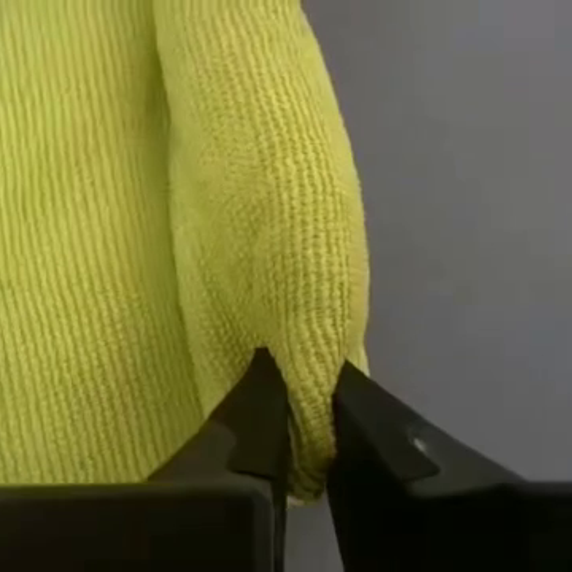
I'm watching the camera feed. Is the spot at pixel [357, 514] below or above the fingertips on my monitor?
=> In the picture, the spot at pixel [357, 514] is below the fingertips.
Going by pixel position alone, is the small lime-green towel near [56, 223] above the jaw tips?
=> Yes.
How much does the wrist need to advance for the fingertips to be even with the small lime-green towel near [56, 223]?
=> About 21 mm, forward only.
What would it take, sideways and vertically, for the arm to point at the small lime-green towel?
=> That's 56 mm to the left and 29 mm up.
